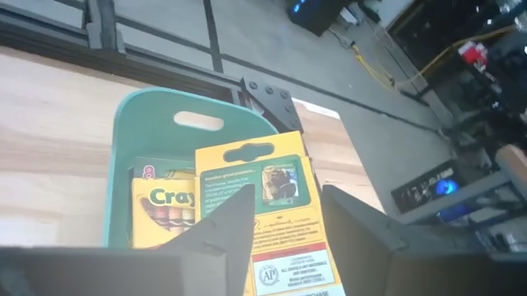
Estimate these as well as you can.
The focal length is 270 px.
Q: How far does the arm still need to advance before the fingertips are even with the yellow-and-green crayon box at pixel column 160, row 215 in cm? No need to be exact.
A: 2
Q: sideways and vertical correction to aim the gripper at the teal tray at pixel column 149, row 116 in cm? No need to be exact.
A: 8 to the left and 2 up
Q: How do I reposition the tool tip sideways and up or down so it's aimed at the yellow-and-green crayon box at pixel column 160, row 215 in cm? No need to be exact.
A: 6 to the left and 3 down
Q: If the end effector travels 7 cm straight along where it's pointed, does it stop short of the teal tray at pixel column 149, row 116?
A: no
